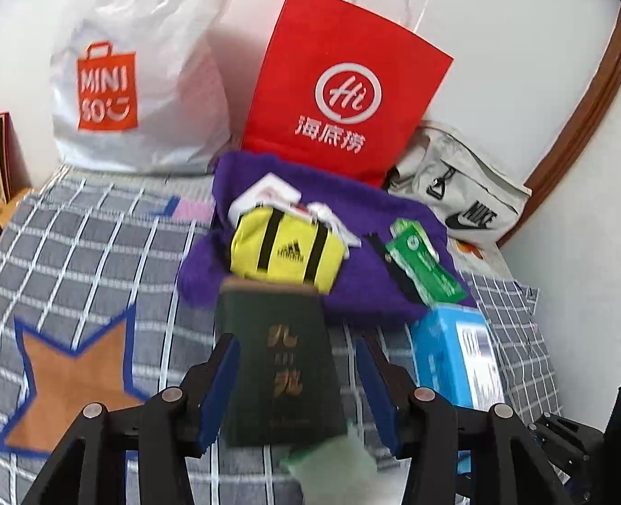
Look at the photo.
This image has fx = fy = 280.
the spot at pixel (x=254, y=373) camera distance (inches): 6.2
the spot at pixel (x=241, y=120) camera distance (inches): 15.1
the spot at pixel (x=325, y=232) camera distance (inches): 10.7
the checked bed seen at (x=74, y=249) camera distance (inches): 8.3
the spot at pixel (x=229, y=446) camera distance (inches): 5.0
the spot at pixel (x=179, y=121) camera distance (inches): 10.1
